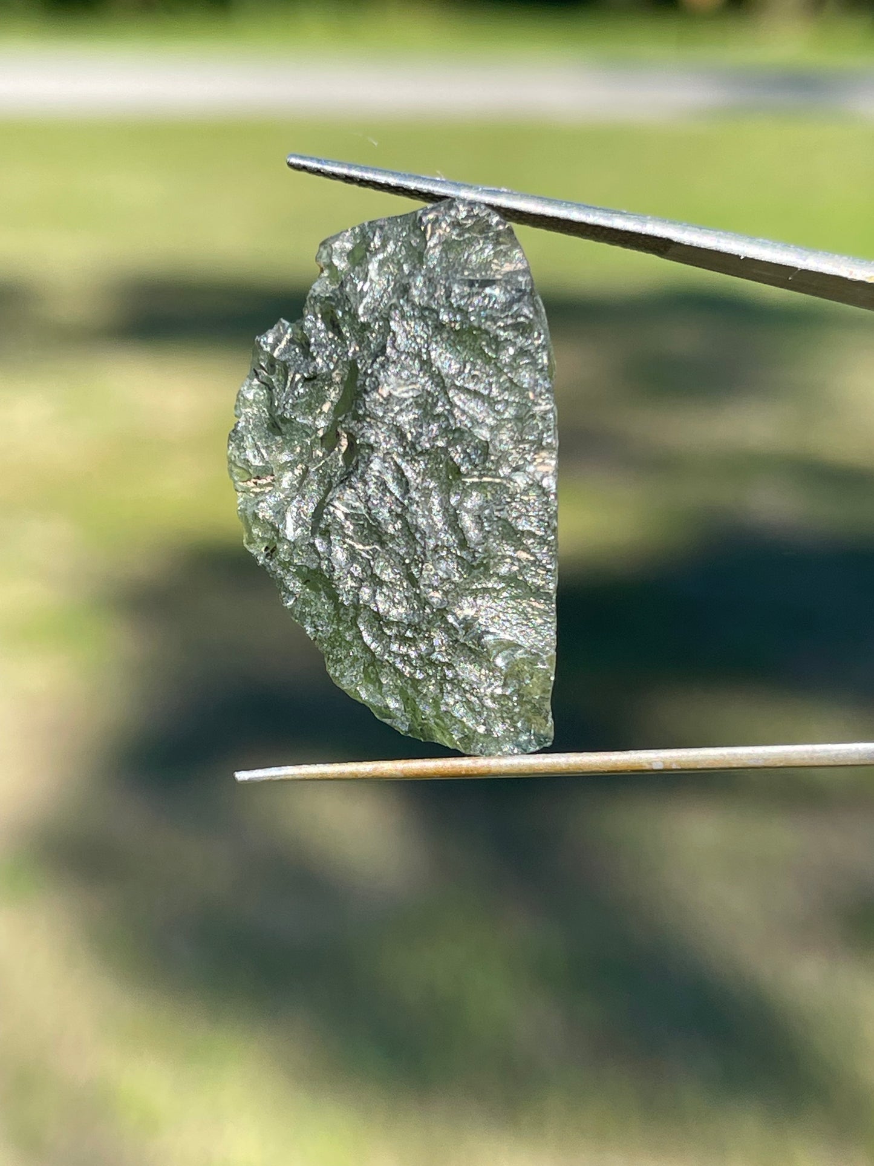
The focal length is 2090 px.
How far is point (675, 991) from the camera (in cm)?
11.8
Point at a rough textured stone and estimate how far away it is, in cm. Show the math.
Position in the image: (412, 477)
Endpoints: (388, 221), (444, 743)
Size in pixels = √((444 - 388)² + (743 - 221)²) = 525 px
Physical size ≈ 2.4 cm
Distance from the camera = focal length · physical size / size in pixels = 2090 · 2.4 / 525 = 9.6 cm
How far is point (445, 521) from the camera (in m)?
0.095
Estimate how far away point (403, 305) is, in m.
0.095
